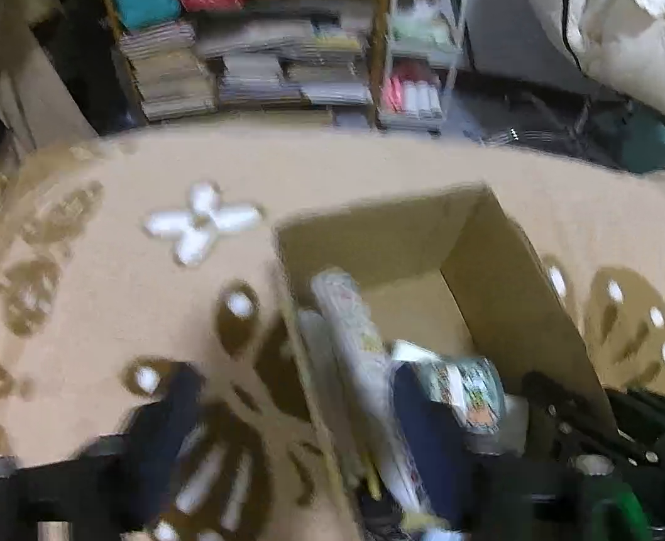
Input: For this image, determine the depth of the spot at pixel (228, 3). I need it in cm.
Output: It's about 70.3 cm away.
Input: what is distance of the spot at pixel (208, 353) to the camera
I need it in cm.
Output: Roughly 28.0 cm from the viewpoint.
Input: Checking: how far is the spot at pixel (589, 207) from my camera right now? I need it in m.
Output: 0.396 m or so.
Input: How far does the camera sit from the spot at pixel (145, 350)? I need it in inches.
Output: The camera is 10.9 in from the spot at pixel (145, 350).
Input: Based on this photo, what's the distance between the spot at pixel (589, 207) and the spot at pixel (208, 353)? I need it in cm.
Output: I'd say 45.0 cm.
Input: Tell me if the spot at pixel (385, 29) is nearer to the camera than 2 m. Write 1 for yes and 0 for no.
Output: 1
